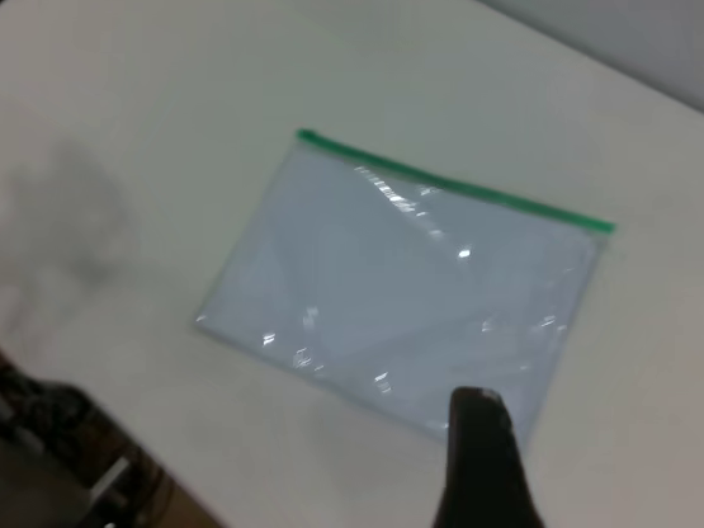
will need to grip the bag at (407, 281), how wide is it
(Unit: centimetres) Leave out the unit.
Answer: 31.3
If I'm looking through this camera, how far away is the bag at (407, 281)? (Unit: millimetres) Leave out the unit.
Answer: 703
